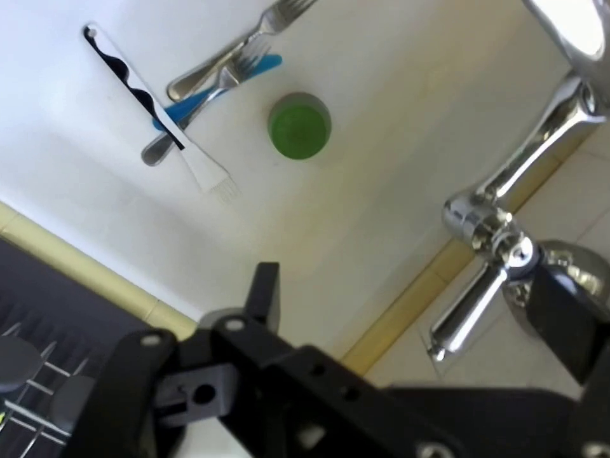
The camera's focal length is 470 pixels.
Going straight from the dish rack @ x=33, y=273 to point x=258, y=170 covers 27.7 cm.
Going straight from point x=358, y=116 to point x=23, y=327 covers 41.4 cm.
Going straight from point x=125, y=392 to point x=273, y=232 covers 52.9 cm.
